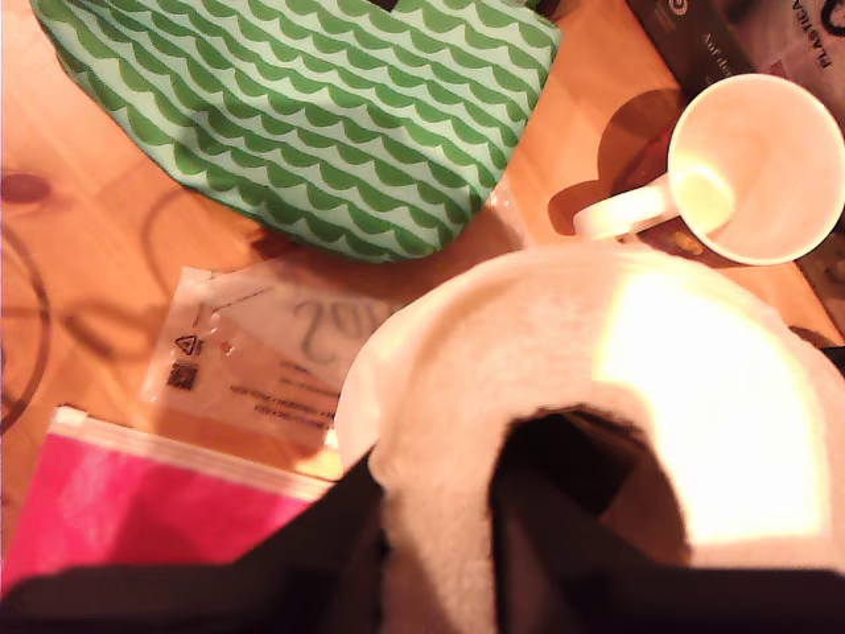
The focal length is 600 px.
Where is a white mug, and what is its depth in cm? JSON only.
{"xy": [753, 164], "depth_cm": 29.7}
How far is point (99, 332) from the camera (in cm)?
29.8
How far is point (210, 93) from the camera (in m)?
0.276
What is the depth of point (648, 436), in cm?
9.6
